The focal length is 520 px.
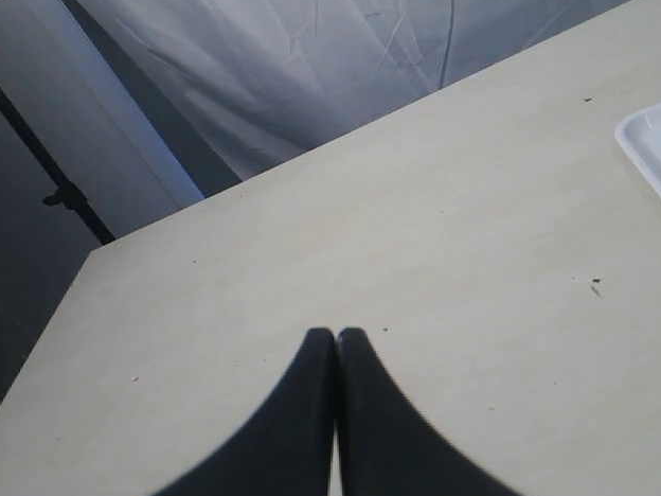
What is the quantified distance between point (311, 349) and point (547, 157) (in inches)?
15.59

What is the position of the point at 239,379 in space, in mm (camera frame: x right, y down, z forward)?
(-67, 98, 394)

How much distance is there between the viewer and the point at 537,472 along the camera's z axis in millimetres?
253

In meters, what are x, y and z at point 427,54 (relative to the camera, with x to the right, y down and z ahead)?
(0.142, -0.283, 0.754)

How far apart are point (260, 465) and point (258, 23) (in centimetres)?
77.3

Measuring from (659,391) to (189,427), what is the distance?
0.293 m

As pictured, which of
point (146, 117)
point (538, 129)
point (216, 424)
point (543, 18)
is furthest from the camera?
point (146, 117)

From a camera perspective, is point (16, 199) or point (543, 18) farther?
point (16, 199)

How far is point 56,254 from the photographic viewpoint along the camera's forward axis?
112.0cm

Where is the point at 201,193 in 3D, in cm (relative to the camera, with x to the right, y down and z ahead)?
(-27.1, -11.5, 109.8)

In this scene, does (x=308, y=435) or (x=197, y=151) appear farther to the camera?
(x=197, y=151)

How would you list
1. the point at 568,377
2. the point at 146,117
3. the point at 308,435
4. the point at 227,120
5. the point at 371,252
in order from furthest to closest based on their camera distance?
the point at 146,117
the point at 227,120
the point at 371,252
the point at 568,377
the point at 308,435

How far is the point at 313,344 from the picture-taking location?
0.349 feet

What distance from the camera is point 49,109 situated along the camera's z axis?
37.37 inches

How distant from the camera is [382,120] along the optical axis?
0.649m

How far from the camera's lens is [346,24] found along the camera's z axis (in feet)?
2.426

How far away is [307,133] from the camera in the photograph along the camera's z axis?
0.861 meters

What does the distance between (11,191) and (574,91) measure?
1010 mm

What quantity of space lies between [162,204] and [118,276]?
1.764ft

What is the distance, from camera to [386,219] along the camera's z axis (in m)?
0.474

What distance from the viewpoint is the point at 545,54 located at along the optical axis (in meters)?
0.592

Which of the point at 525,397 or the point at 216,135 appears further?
the point at 216,135

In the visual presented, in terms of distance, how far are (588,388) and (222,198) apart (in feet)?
1.665
